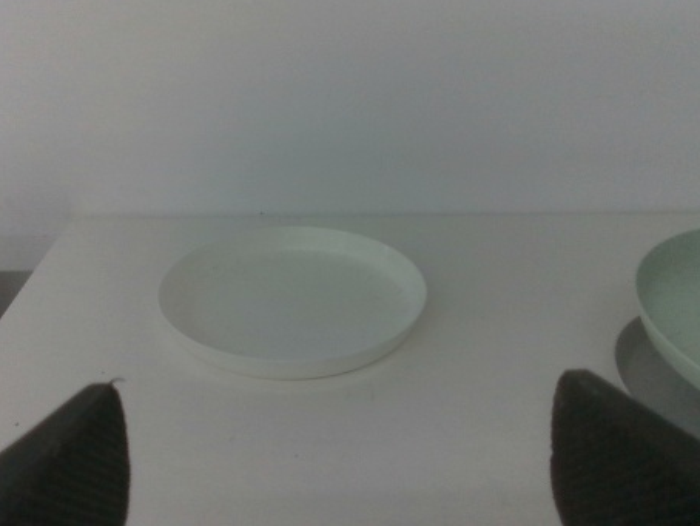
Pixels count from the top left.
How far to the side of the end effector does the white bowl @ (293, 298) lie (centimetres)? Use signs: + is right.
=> -2.0
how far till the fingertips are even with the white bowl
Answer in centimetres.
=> 35.6
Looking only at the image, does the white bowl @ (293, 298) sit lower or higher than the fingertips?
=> higher
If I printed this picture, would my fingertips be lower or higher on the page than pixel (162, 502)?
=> higher
